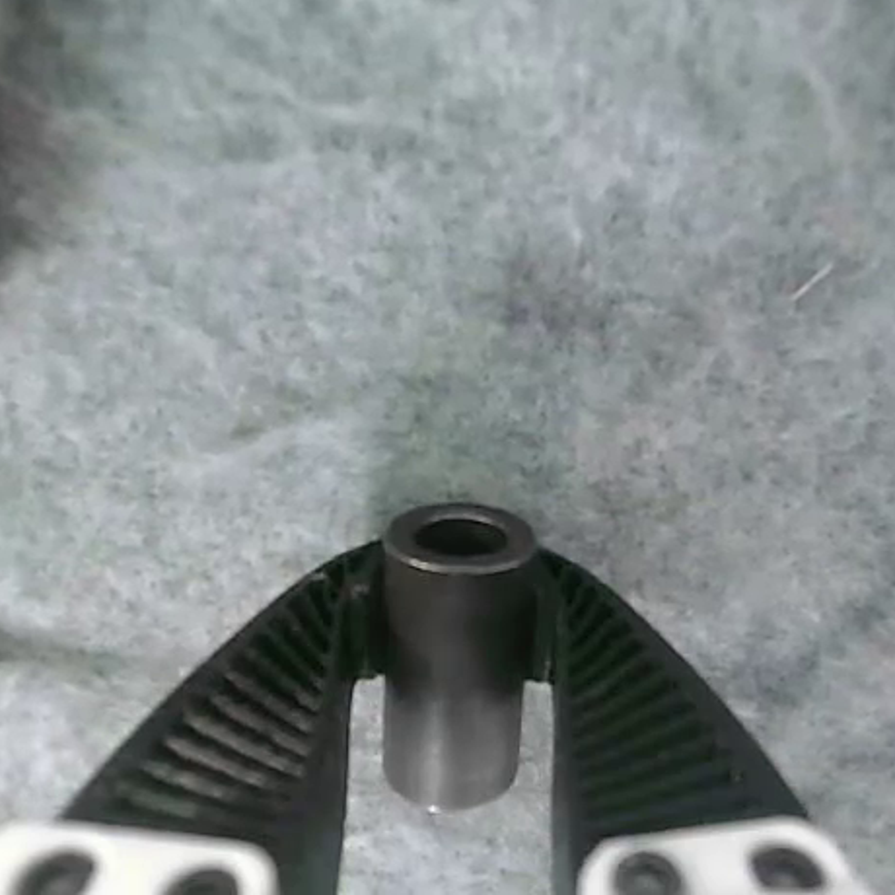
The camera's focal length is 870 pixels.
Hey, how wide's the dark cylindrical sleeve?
1.9 cm
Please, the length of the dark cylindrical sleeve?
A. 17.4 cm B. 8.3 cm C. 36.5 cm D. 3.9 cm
D
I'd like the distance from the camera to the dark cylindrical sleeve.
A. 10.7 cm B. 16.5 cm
A
